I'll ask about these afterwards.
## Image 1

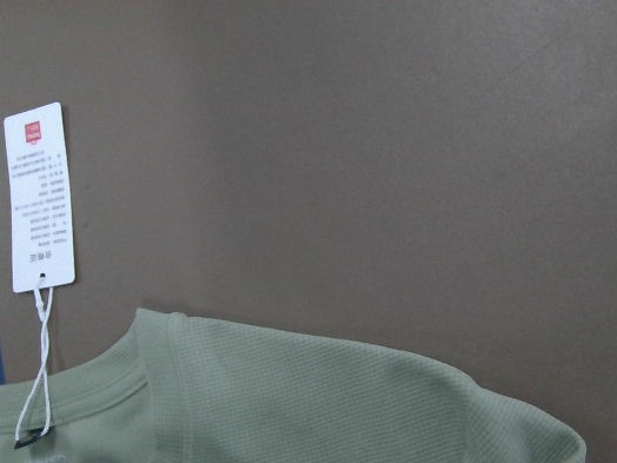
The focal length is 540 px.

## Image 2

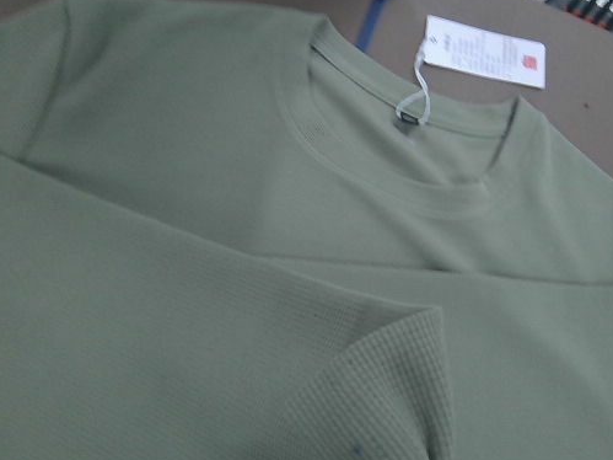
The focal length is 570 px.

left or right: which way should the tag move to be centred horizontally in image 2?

left

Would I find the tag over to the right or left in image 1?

left

